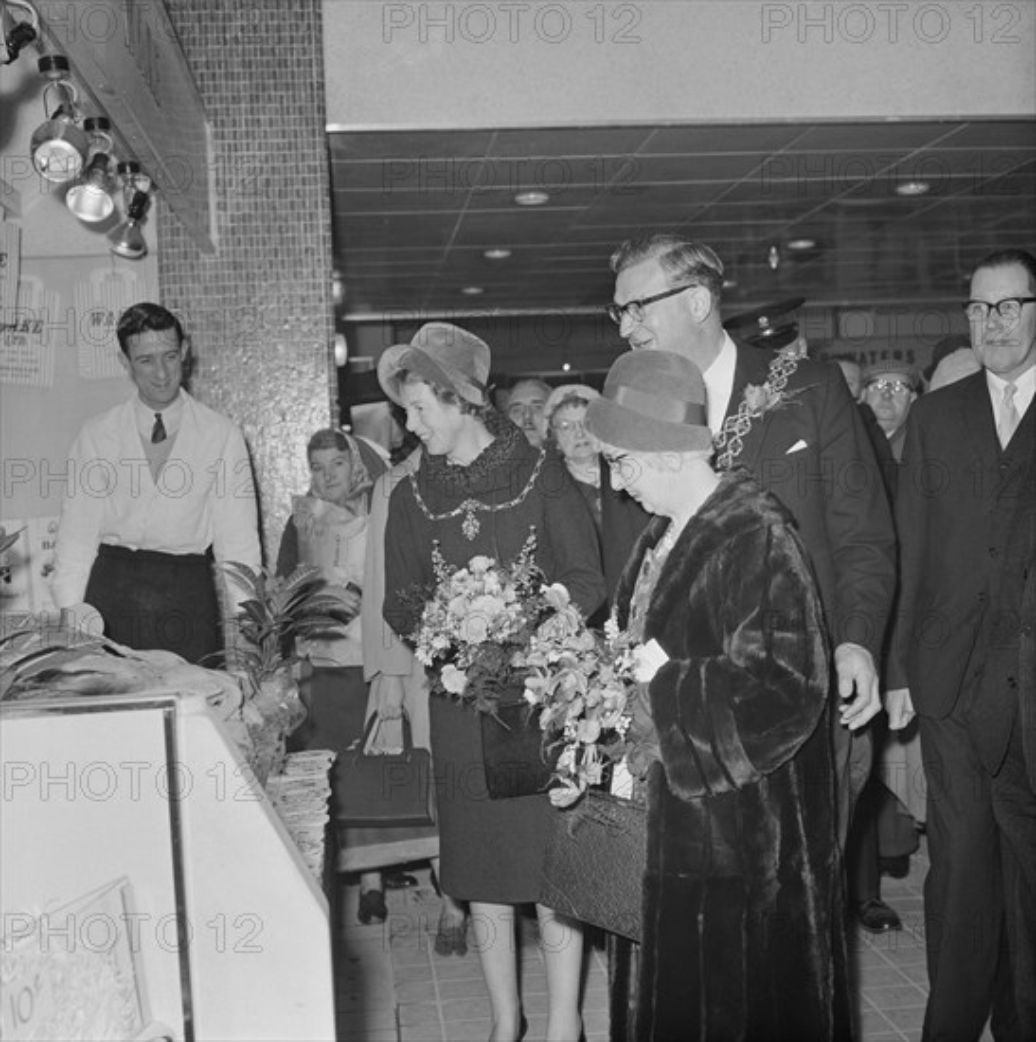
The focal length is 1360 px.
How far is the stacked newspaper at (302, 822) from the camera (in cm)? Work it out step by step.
Edges: (328, 750), (317, 881)
Real size ≈ 25.2 cm
Size in the image = √((328 - 317)² + (881 - 750)²) = 131 px
Distance = focal length · real size / size in the image = 1360 · 25.2 / 131 = 261.6 cm
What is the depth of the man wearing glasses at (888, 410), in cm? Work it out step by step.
Edges: (914, 371), (891, 454)
Real size ≈ 33.7 cm
Size in the image = √((914 - 891)² + (454 - 371)²) = 86 px
Distance = focal length · real size / size in the image = 1360 · 33.7 / 86 = 532.9 cm
